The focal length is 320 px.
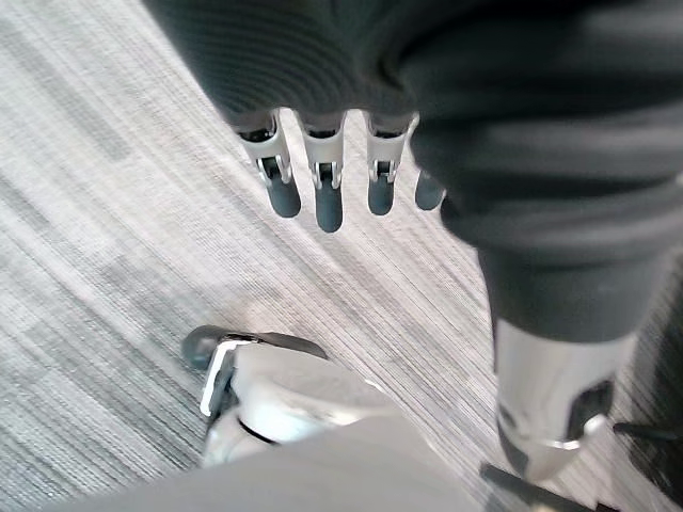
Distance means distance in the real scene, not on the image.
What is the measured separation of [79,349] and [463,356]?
0.54 metres

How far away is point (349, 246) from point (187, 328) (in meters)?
0.25

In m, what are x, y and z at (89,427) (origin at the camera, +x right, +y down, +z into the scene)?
(-0.304, 0.190, 0.371)

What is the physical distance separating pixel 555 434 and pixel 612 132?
5.6 centimetres

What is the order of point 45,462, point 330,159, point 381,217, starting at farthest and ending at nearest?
1. point 381,217
2. point 45,462
3. point 330,159

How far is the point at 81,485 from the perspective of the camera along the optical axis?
357 millimetres

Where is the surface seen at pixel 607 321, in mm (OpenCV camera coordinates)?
(41, 9, 52)

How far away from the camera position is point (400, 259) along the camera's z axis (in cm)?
53.0

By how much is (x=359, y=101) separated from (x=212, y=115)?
0.46 metres

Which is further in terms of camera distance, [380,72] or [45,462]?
[45,462]

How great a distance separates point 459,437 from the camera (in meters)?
0.52

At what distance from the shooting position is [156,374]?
40.3cm

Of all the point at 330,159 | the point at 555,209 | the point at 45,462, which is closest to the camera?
the point at 555,209

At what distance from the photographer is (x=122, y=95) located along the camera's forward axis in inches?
16.56

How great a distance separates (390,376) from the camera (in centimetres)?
49.3

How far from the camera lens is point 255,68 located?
0.07 metres

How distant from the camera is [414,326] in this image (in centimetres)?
51.9

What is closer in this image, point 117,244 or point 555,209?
point 555,209

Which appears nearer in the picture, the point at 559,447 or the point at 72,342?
the point at 559,447

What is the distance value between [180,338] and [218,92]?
16.16 inches

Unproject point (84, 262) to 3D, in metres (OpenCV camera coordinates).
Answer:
(-0.329, -0.001, 0.398)

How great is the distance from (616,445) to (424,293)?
516mm

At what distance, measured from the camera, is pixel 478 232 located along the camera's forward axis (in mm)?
58
